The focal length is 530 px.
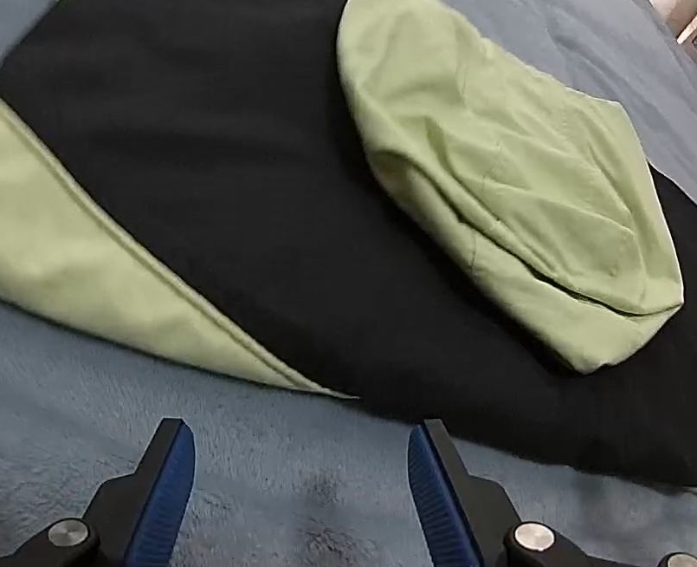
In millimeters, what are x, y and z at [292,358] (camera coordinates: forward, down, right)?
(171, 25, -18)

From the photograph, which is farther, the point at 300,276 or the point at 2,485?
the point at 300,276

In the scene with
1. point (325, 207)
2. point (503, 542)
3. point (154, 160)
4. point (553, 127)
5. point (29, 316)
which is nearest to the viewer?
point (503, 542)

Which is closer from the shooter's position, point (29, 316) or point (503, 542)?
point (503, 542)

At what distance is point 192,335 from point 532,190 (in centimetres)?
18.0

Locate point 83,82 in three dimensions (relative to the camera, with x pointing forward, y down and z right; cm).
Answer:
(17.9, -8.0, -10.2)

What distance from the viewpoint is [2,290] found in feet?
0.443

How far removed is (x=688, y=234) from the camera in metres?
0.386

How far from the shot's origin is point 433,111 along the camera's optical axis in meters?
0.265

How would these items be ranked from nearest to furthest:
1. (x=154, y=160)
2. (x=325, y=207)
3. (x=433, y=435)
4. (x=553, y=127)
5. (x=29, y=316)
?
(x=433, y=435) < (x=29, y=316) < (x=154, y=160) < (x=325, y=207) < (x=553, y=127)

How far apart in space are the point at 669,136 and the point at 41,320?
645mm

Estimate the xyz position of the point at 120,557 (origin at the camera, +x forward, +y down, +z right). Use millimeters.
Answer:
(66, 41, -33)

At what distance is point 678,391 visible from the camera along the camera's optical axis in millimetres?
269

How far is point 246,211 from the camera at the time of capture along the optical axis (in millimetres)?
193

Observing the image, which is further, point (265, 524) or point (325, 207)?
point (325, 207)

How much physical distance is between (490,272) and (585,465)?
101mm

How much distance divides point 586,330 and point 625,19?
75.8 cm

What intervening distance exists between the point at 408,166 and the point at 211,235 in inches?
3.46

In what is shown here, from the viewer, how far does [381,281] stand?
0.206 meters

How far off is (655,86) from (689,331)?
0.462 metres

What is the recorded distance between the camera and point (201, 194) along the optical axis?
18.6 centimetres

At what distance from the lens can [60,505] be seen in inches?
4.91

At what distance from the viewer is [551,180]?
0.288m
